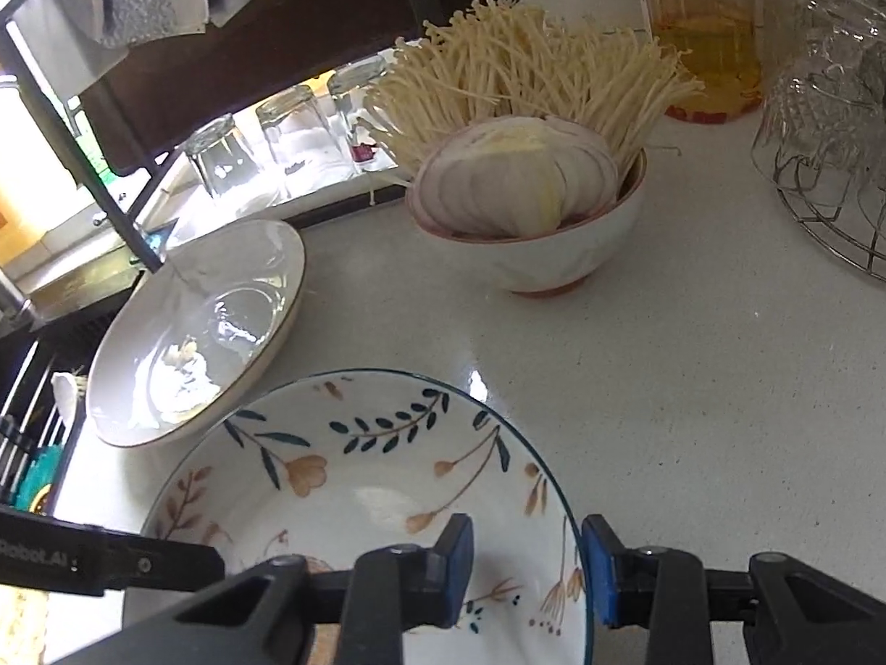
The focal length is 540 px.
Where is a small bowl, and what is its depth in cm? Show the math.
Position in the image: (549, 265)
Edge pixels: (452, 267), (639, 211)
Apparent size = √((639 - 452)² + (267 - 211)²) = 195 px
Real size ≈ 8.6 cm
Depth = focal length × real size / apparent size = 540 × 8.6 / 195 = 23.8 cm
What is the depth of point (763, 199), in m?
0.291
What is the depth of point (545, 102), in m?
0.224
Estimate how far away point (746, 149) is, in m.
0.326
